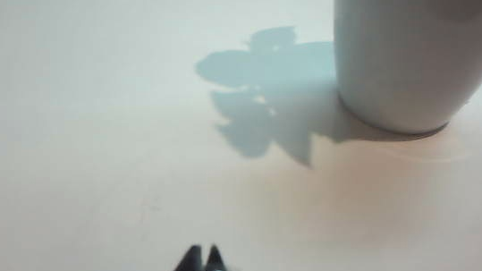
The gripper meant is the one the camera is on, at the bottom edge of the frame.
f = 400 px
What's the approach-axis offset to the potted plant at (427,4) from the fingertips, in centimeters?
15.5 centimeters
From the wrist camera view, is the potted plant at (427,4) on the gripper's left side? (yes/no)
no
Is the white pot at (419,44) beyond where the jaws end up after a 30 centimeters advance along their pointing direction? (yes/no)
no
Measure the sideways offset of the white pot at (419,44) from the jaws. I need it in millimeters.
right 112 millimeters
